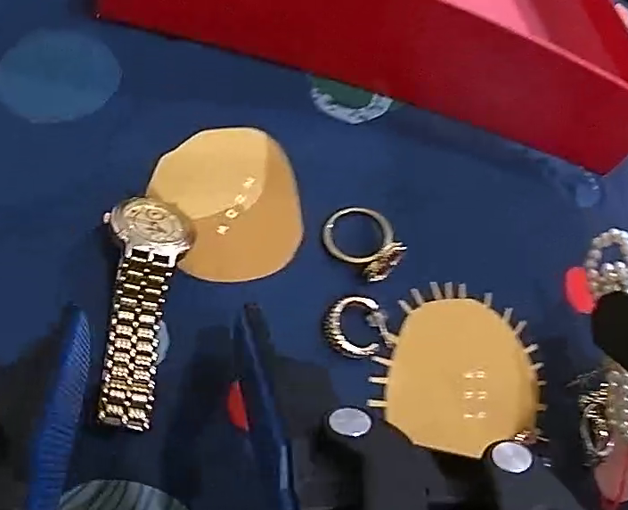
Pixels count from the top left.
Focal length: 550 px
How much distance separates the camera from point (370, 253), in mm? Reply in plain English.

The range from the camera to point (370, 253) is 168 mm.

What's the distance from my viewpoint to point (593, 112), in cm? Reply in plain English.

Measured from the camera, point (593, 112) is 20.4 cm away.

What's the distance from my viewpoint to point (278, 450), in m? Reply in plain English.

Point (278, 450) appears at a camera distance of 0.082 m.

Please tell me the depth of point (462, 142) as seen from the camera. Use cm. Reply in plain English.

The depth of point (462, 142) is 20.6 cm.

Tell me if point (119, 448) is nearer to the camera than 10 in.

Yes

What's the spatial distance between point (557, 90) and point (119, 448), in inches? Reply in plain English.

Measured in 3D, the distance from point (557, 90) to point (119, 448) is 7.5 in.

